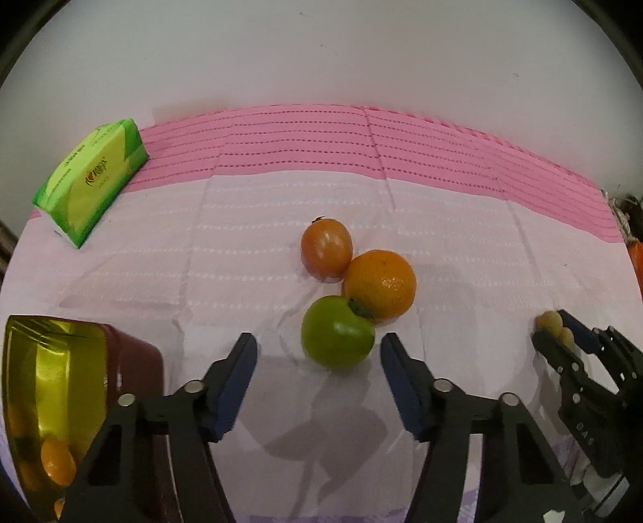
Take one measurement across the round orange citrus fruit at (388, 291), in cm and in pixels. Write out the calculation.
Physical size ≈ 3.9 cm
Endpoints: (355, 257), (407, 310)
Size in the image = √((407 − 355)² + (310 − 257)²) = 74 px
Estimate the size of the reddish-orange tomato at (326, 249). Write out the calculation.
Physical size ≈ 3.4 cm
Endpoints: (326, 218), (326, 277)
Size in the image = 277 − 218 = 59 px
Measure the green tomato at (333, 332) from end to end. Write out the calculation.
Physical size ≈ 3.5 cm
Endpoints: (309, 308), (361, 360)
Size in the image = √((361 − 309)² + (360 − 308)²) = 74 px
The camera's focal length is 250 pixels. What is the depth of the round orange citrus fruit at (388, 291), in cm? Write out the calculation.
Depth = focal length × physical size / size in the image = 250 × 3.9 / 74 = 13.2 cm
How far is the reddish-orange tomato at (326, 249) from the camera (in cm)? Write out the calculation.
Depth = focal length × physical size / size in the image = 250 × 3.4 / 59 = 14.4 cm
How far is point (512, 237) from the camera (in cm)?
17.9
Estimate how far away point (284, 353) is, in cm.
13.0
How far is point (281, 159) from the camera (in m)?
0.20
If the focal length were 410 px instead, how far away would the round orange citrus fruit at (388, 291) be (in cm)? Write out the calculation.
Depth = focal length × physical size / size in the image = 410 × 3.9 / 74 = 21.6 cm
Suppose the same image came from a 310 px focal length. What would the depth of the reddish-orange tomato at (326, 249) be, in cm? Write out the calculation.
Depth = focal length × physical size / size in the image = 310 × 3.4 / 59 = 17.9 cm
